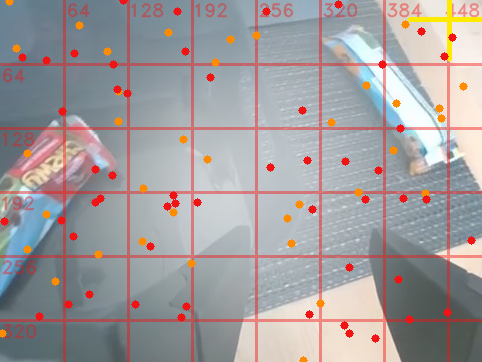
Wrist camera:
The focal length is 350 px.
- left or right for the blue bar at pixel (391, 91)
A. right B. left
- A
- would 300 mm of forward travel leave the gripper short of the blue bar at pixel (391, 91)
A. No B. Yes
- A
